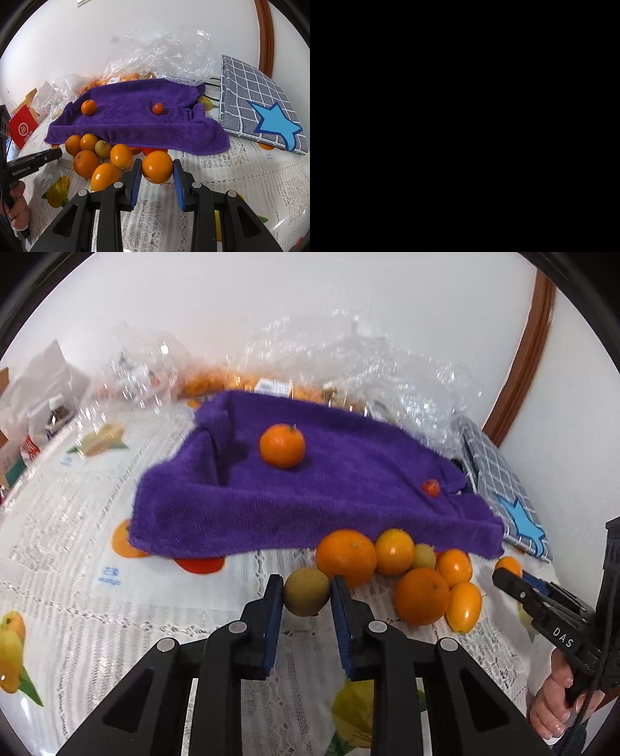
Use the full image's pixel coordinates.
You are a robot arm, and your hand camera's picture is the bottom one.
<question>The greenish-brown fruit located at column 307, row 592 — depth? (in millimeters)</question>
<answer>Around 110 mm</answer>
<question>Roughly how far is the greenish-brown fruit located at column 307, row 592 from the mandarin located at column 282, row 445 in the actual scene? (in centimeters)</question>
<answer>Around 13.5 cm</answer>
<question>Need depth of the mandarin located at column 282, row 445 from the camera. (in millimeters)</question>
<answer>Around 199 mm</answer>
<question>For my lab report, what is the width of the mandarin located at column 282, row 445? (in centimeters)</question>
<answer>Around 4.2 cm</answer>
